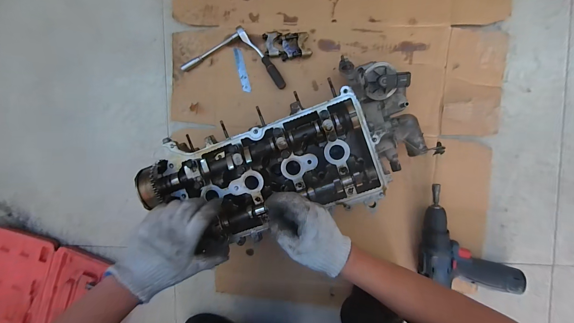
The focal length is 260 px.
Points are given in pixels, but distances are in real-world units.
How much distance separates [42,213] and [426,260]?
885 mm

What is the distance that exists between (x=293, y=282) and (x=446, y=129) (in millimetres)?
450

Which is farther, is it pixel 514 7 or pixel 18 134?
pixel 18 134

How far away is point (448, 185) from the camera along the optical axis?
51.3 cm

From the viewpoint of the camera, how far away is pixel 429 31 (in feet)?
1.626

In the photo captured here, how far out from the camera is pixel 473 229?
0.512 meters

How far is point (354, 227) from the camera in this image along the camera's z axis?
57.7cm

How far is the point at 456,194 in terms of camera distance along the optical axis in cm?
51.1

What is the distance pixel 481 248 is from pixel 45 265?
3.161 feet

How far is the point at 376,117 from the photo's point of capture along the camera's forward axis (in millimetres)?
447

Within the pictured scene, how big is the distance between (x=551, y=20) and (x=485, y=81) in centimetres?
15.8

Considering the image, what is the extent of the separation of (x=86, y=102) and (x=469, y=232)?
875 millimetres

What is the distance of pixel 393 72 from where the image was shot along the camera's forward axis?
0.409 meters

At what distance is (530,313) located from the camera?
0.516 m

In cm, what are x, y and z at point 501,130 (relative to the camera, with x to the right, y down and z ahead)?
(41.3, -6.0, 49.4)

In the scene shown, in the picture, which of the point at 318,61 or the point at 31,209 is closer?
the point at 318,61

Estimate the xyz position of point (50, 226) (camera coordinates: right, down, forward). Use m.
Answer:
(-0.578, 0.158, 0.629)

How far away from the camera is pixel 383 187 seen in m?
0.415

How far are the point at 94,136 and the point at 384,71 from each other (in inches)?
25.28

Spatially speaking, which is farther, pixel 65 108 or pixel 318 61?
pixel 65 108

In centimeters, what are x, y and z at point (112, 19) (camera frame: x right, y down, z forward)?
(-39.6, -32.1, 58.4)
